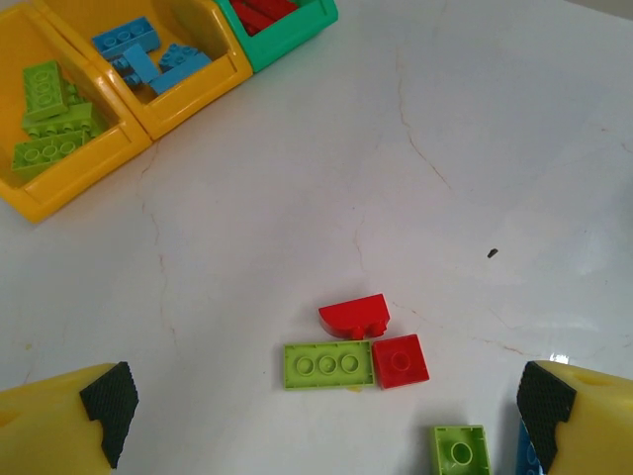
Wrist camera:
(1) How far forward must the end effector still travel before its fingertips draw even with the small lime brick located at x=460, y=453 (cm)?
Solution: ~9.3 centimetres.
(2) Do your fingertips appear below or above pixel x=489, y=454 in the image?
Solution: Above.
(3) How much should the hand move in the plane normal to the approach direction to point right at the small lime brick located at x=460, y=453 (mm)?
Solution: 89 millimetres right, 158 millimetres down.
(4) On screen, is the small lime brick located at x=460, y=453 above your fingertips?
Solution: No.
